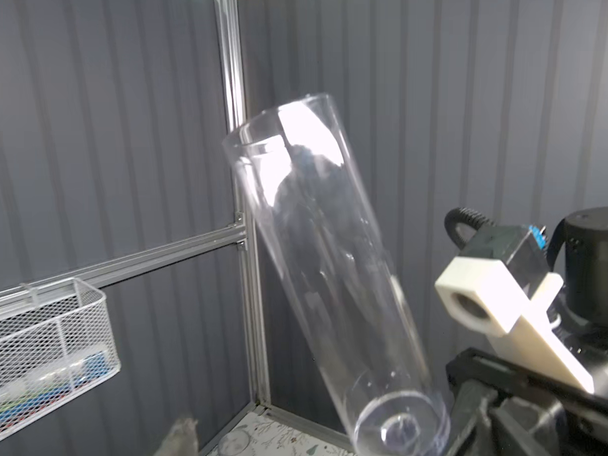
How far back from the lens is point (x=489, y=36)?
51.0 centimetres

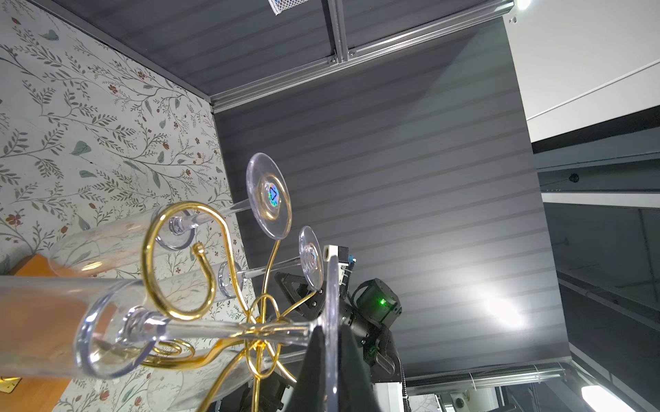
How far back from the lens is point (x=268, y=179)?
19.9 centimetres

